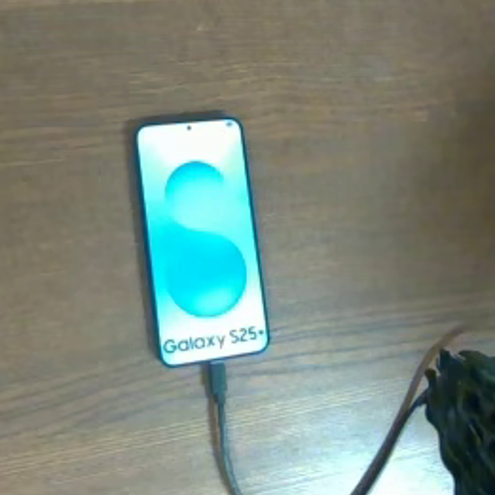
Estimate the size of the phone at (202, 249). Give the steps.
Real size ~ 15.7 cm
Opposite edges: (187, 122), (216, 360)
Size in the image = sqrt((216 - 187)**2 + (360 - 122)**2) = 240 px
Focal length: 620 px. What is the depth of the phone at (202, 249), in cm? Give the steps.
Distance from the camera = focal length * real size / size in the image = 620 * 15.7 / 240 = 40.6 cm
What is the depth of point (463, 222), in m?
0.462
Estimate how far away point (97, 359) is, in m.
0.391
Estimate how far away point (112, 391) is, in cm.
39.0
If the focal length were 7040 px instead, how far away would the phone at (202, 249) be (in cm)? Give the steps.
Distance from the camera = focal length * real size / size in the image = 7040 * 15.7 / 240 = 460.5 cm
